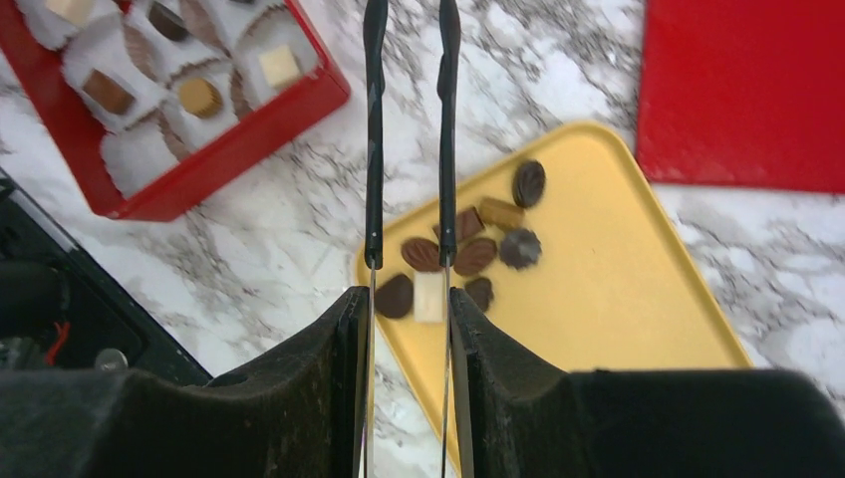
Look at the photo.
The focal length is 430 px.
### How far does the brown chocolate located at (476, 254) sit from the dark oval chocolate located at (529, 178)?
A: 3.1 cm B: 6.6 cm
B

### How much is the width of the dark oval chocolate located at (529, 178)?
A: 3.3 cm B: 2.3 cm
B

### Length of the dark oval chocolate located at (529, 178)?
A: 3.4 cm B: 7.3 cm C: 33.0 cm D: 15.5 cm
A

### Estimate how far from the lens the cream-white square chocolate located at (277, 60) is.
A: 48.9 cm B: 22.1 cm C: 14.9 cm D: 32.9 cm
D

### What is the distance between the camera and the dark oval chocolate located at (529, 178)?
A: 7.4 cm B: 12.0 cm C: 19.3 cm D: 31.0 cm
D

